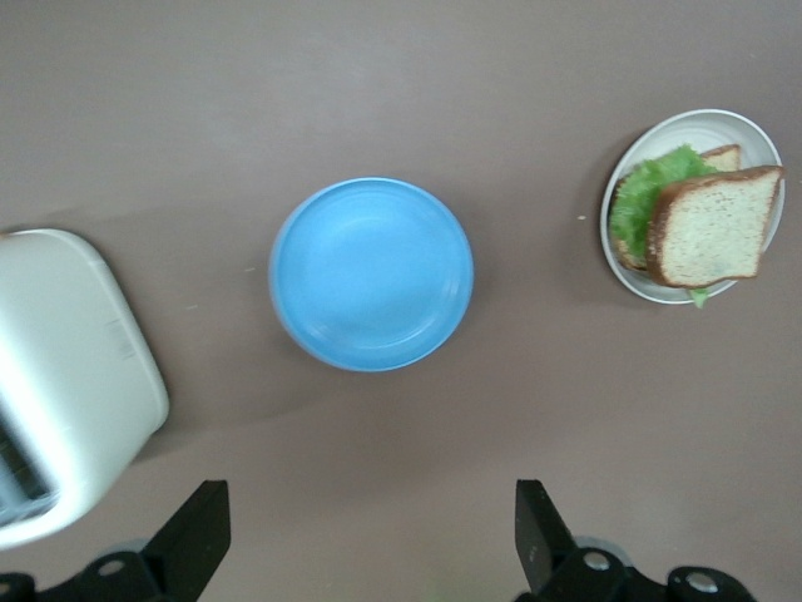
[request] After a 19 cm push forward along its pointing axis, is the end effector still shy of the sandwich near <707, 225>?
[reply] Yes.
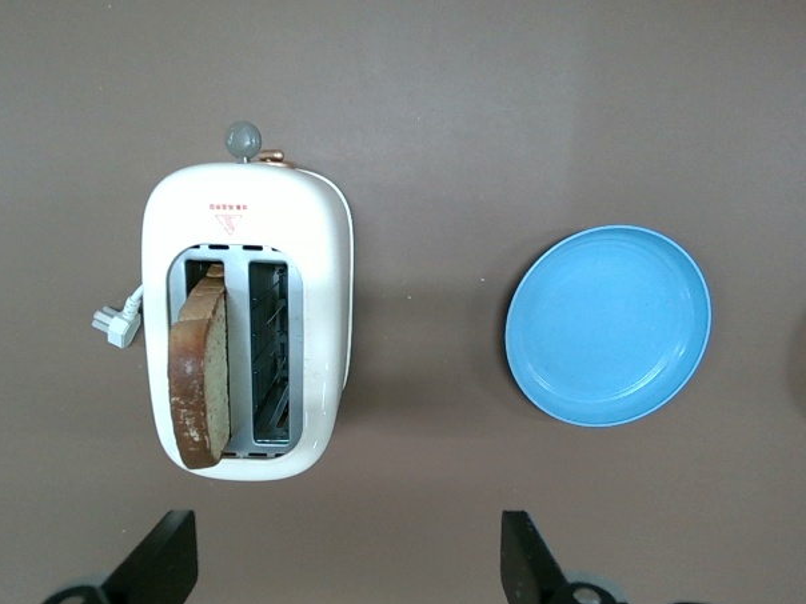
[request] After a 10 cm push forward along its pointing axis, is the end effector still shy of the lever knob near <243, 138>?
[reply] Yes.
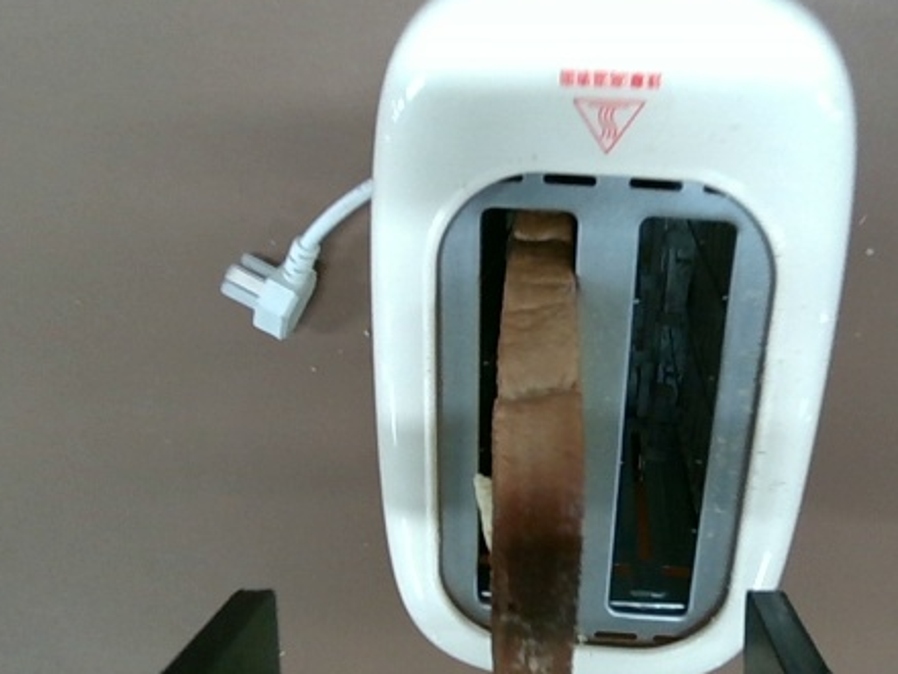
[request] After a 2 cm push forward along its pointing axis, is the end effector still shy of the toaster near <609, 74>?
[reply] Yes.
